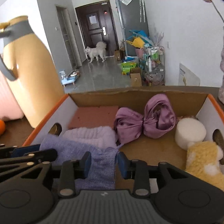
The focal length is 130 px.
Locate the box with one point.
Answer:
(221, 111)

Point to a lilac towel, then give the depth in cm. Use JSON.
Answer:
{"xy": [91, 134], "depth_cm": 21.1}

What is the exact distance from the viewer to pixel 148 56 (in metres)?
1.658

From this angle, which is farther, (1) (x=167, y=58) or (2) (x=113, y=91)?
(1) (x=167, y=58)

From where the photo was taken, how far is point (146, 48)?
5.780 feet

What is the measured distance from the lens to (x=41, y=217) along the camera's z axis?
0.101 ft

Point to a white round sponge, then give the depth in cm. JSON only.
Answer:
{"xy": [191, 132], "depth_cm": 18.7}

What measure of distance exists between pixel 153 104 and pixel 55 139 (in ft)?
0.547

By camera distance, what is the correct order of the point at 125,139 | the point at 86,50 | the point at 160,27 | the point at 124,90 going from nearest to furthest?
1. the point at 125,139
2. the point at 124,90
3. the point at 160,27
4. the point at 86,50

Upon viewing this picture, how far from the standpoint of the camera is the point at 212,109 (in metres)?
0.191

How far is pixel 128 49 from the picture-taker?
8.252 feet

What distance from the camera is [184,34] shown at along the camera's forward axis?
2.846 feet

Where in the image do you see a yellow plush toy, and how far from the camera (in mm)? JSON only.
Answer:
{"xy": [204, 158], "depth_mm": 125}

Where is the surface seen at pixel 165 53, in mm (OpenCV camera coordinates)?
(737, -829, 1542)

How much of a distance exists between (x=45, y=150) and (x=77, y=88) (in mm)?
2432

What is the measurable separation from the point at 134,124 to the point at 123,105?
0.208ft

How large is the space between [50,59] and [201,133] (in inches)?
14.39

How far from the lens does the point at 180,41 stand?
3.268 feet

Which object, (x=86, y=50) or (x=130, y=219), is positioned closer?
(x=130, y=219)

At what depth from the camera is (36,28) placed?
1.798 metres

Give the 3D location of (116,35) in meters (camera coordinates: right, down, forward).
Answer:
(0.188, -2.561, 3.748)

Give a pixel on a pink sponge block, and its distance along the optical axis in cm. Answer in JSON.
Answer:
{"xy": [94, 117], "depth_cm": 26.3}
